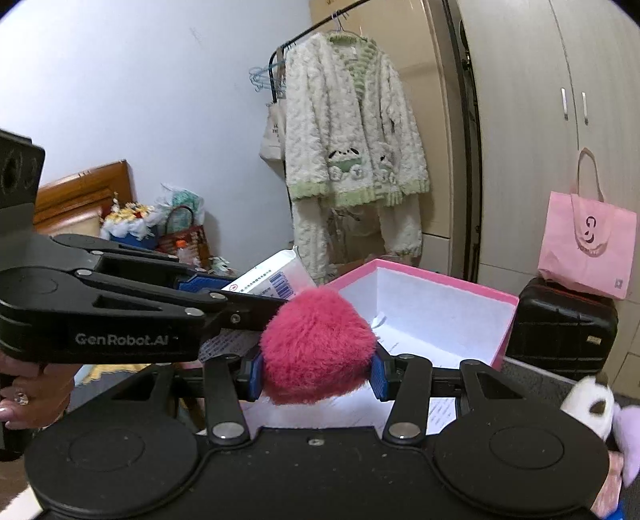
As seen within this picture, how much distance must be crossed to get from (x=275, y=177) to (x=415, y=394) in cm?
154.5

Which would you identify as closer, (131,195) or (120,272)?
(120,272)

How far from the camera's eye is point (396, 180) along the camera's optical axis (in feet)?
3.538

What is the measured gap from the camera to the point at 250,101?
4.190ft

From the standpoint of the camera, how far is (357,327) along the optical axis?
12.7cm

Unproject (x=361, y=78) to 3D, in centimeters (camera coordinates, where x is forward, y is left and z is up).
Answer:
(87.3, -16.0, 70.5)

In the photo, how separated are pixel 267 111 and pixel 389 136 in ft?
2.291

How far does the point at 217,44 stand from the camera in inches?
42.00

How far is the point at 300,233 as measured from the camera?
102.0cm

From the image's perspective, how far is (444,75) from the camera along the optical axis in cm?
89.9

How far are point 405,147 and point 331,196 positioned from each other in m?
0.359

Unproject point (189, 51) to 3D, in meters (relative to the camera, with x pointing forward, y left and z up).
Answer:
(1.010, 0.600, 1.073)

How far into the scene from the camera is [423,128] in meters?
1.054

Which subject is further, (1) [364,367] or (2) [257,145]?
(2) [257,145]

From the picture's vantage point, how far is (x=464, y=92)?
62.3 cm

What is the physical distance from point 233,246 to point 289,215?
1.146ft

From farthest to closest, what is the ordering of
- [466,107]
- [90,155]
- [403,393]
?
[90,155] > [466,107] > [403,393]

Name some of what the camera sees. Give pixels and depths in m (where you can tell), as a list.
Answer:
- printed paper sheet [404, 340]: 0.403 m
- black case [560, 324]: 0.622 m
- fluffy pink pompom [316, 344]: 0.118 m
- white plush toy [587, 403]
